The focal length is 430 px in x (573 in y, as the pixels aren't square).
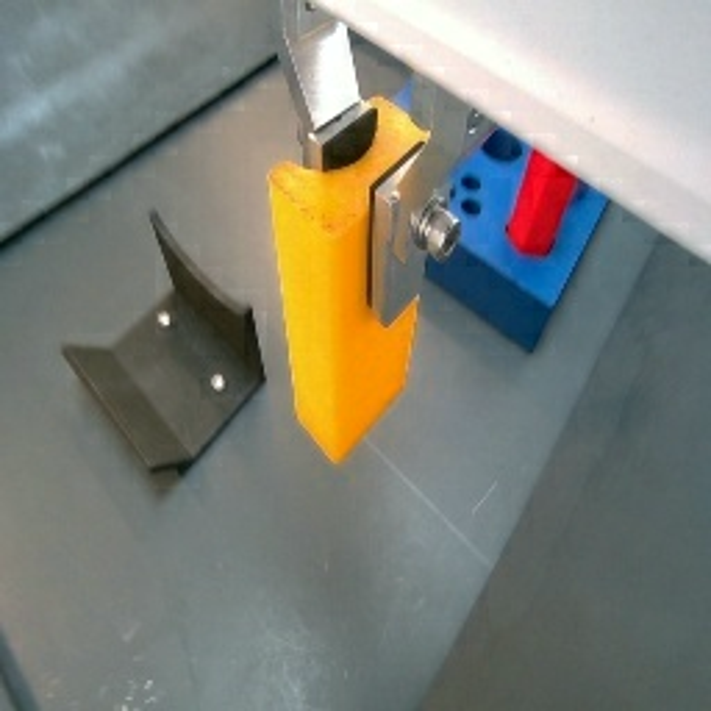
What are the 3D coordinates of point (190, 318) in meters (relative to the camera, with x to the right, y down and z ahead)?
(-0.142, -0.025, 0.391)

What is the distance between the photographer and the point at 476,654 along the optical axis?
0.858 feet

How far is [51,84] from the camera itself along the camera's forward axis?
0.45 m

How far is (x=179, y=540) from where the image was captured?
0.31 m

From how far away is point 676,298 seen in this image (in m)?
0.36

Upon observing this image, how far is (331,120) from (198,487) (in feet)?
0.86

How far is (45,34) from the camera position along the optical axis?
45.2cm

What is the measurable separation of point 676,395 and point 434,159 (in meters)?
0.28

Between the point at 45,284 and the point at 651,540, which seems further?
the point at 45,284

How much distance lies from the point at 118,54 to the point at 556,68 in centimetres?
56.3

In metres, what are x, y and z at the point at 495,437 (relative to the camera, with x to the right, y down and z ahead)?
(0.120, 0.050, 0.350)

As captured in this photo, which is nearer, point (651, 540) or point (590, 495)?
point (651, 540)

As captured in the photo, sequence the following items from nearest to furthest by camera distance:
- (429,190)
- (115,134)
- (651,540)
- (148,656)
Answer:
(429,190)
(651,540)
(148,656)
(115,134)

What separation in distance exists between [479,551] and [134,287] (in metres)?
0.35

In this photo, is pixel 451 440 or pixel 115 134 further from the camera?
pixel 115 134

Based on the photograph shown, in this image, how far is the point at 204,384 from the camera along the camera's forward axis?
362 millimetres

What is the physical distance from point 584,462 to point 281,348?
0.25 m

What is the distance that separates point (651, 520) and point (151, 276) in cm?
42.7

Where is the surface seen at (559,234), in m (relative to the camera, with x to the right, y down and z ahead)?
(0.187, -0.080, 0.380)

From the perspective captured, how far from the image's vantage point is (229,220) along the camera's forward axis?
0.46 meters

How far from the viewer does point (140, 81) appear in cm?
49.9

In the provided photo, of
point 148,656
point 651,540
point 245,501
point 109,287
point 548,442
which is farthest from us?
point 109,287

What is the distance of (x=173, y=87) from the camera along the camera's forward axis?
1.698ft
